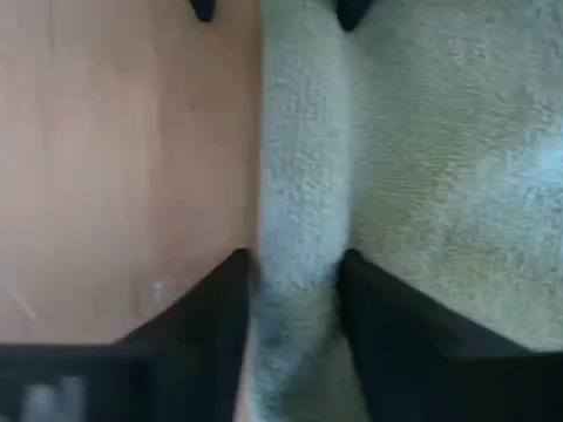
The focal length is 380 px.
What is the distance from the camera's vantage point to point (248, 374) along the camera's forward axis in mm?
101

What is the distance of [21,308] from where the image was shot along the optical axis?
8.2 centimetres

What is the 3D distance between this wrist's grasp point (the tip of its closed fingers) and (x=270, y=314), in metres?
0.01

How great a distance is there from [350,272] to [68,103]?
3.26 inches

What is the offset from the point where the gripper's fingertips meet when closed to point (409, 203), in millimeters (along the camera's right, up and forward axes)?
(33, 21, 3)

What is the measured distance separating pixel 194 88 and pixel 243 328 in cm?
6.3

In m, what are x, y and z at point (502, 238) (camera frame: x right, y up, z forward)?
(0.064, -0.008, 0.114)

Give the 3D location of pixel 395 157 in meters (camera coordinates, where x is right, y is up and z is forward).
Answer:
(0.033, 0.016, 0.113)

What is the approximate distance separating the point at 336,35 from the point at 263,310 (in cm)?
7.9

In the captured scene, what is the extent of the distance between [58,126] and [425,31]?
104 millimetres

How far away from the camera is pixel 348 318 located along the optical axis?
0.321ft

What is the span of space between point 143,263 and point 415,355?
0.06 meters

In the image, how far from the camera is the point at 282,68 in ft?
0.34

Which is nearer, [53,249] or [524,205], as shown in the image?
[53,249]

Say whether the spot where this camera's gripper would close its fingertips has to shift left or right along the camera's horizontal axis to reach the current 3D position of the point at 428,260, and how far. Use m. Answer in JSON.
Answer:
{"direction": "right", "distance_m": 0.038}

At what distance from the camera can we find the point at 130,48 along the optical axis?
0.313ft

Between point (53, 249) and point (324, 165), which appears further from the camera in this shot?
point (324, 165)

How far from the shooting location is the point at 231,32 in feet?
0.34

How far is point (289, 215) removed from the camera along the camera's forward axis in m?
0.10

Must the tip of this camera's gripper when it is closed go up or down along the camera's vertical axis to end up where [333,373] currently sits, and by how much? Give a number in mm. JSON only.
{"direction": "down", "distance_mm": 25}

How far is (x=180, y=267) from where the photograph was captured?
0.09 m

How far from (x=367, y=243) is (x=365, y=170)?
21 mm

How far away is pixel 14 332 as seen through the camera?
8.2cm

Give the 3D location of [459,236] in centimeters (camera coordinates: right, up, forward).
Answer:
(5.1, -0.7, 11.2)
